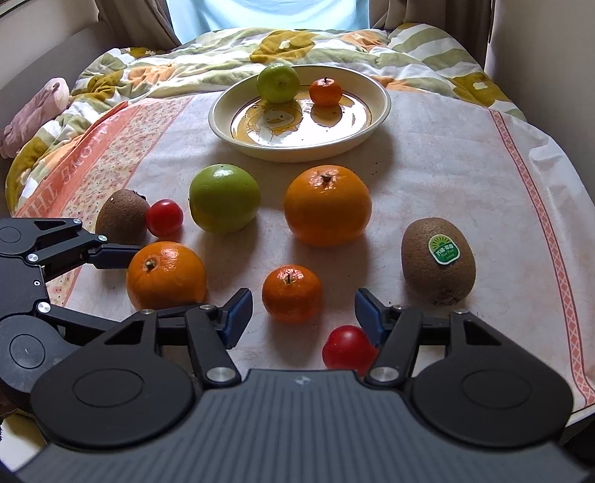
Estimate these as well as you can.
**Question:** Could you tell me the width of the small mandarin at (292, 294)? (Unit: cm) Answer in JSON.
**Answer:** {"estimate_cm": 3.7}

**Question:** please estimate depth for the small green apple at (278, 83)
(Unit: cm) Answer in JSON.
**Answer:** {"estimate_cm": 29.8}

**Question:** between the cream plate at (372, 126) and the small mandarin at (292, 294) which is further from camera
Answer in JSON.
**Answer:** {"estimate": "cream plate"}

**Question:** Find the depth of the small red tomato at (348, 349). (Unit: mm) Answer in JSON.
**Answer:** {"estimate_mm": 142}

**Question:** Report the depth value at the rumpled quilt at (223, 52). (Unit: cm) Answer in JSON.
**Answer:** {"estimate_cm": 96.0}

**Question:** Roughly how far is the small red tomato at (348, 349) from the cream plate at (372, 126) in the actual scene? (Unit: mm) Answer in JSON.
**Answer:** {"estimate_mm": 189}

